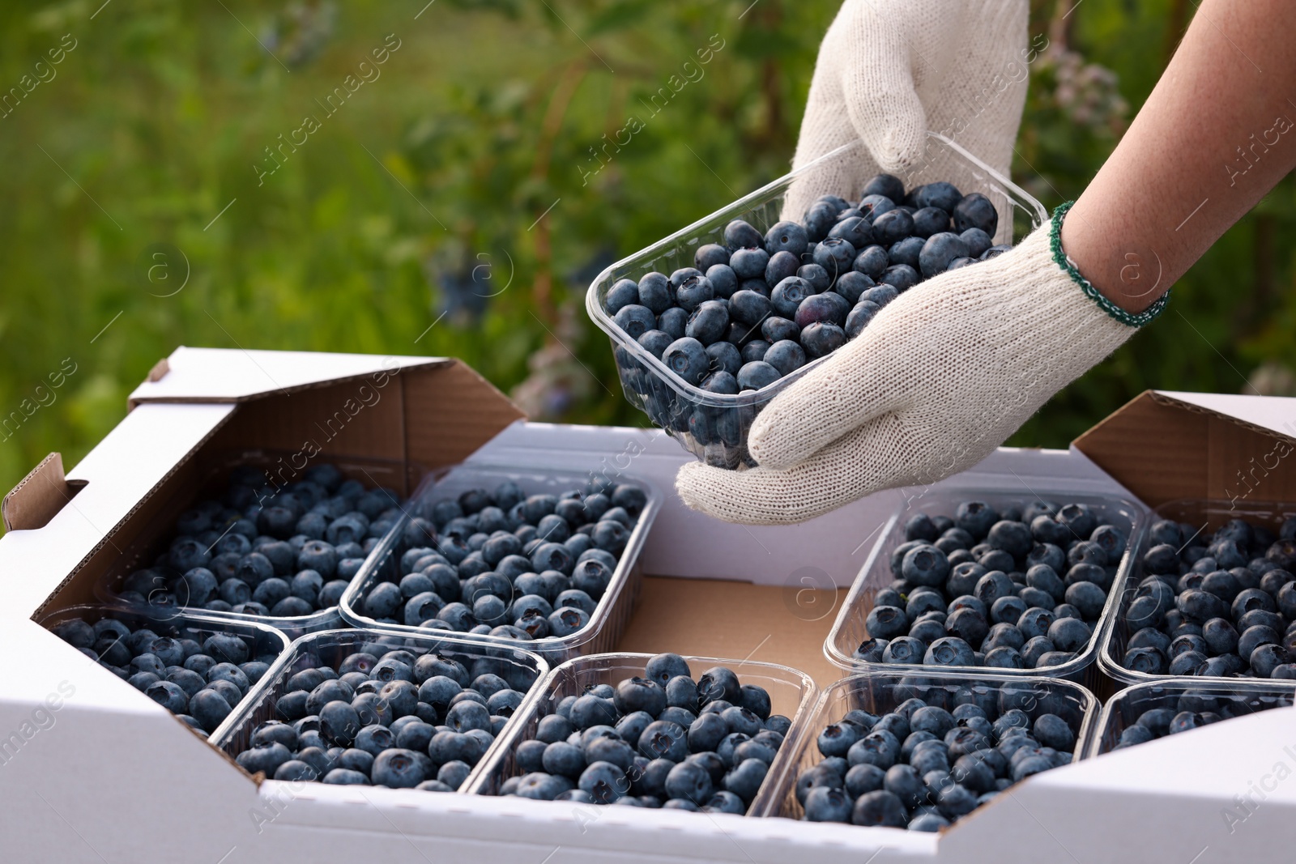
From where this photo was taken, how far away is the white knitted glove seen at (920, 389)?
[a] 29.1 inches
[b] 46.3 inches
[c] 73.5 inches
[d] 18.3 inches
[a]
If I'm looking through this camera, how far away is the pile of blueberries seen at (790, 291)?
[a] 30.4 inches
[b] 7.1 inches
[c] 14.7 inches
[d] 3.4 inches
[a]
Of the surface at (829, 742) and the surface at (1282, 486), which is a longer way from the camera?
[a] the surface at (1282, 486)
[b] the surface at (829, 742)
[a]
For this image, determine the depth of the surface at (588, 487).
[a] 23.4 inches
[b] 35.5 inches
[b]
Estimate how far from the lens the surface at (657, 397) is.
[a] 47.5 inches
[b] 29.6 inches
[b]
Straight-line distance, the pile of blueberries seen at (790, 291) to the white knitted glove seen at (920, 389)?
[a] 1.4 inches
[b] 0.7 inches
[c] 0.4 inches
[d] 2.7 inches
[d]
